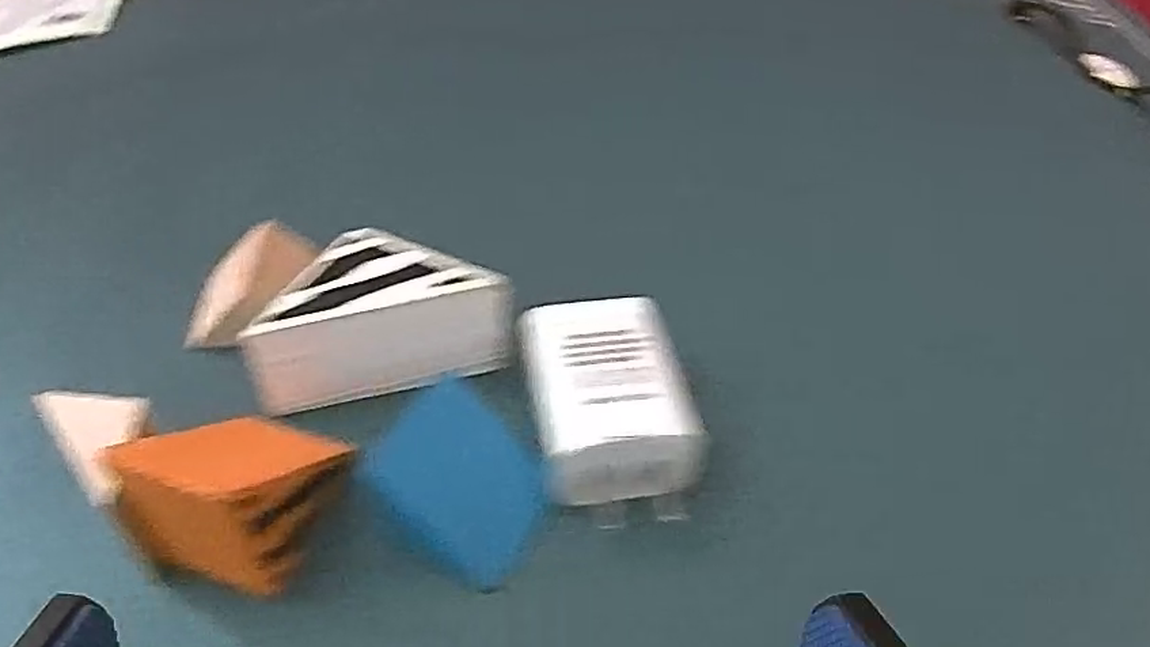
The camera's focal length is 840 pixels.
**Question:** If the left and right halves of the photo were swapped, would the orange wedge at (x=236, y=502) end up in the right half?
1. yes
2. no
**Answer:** 1. yes

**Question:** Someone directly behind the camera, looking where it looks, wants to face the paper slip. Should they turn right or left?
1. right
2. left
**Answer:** 2. left

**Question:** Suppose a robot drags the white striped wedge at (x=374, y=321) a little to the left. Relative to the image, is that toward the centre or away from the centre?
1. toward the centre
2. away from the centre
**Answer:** 2. away from the centre

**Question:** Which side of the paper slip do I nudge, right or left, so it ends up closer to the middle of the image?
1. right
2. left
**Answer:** 2. left

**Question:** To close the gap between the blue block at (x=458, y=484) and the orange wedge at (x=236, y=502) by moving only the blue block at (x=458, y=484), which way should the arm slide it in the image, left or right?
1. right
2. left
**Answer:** 2. left

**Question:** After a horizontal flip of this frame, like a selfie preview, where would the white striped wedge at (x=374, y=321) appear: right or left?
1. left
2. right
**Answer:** 2. right

